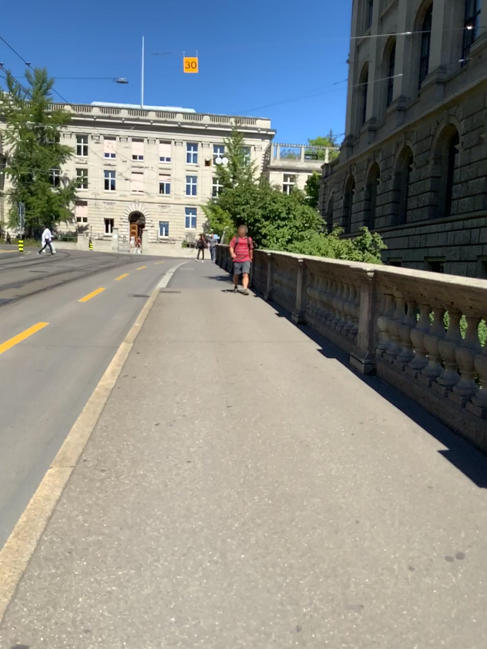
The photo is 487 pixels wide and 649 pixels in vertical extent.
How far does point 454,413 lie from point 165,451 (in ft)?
6.65

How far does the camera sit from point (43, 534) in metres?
2.46

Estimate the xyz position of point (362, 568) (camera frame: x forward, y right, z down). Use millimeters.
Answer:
(2254, 494, 1027)

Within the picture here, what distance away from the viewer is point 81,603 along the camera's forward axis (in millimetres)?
2010

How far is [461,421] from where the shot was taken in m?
3.68

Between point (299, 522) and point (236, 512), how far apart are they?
0.32 m

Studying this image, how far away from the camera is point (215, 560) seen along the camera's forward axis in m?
2.29

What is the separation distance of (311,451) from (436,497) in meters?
0.84

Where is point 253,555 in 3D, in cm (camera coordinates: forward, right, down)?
(234, 4, 101)

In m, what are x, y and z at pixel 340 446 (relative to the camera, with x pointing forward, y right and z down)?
(3.51, 0.62, 0.81)

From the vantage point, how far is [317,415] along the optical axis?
4059 millimetres

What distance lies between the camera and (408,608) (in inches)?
79.2

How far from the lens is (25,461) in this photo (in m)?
3.37

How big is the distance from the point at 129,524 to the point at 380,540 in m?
1.17

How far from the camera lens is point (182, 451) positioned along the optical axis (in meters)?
3.38

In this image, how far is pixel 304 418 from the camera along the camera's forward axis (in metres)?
4.01
